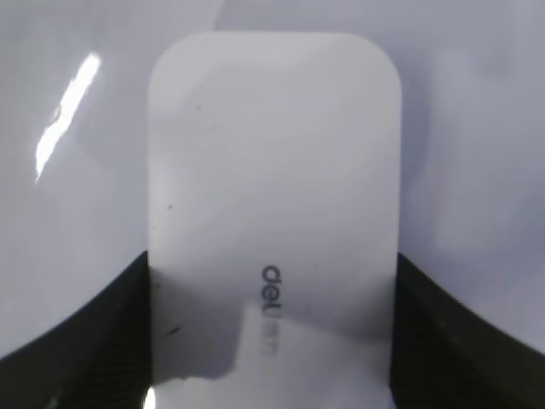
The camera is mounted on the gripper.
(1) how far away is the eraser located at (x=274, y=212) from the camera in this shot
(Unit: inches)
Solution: Around 3.9 in.
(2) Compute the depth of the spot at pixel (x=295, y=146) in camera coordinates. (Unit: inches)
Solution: Around 3.9 in.
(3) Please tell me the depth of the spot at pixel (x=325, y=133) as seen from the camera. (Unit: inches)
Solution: Around 3.9 in.
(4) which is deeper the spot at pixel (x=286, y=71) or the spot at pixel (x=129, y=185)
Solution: The spot at pixel (x=129, y=185).
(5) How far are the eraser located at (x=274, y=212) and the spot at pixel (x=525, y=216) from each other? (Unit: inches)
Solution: Around 3.2 in.
